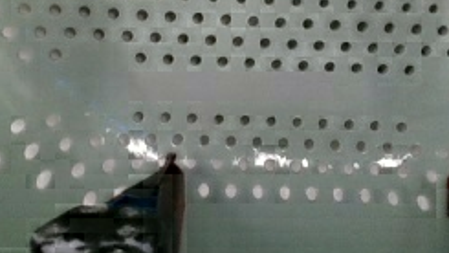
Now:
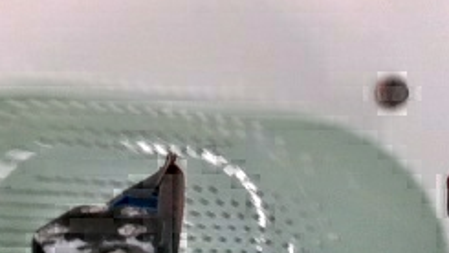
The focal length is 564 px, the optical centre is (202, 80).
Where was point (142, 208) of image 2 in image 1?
on the gripper
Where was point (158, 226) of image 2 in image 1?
on the gripper
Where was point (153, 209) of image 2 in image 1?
on the gripper
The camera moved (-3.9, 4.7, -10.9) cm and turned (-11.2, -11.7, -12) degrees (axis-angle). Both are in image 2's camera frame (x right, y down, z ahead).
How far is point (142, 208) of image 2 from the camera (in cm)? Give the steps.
Match in image 1: it moves with the camera, so can't triangulate
Estimated depth ~ 12.7 cm
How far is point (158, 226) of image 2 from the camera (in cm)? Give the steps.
Match in image 1: it moves with the camera, so can't triangulate
Estimated depth ~ 11.7 cm
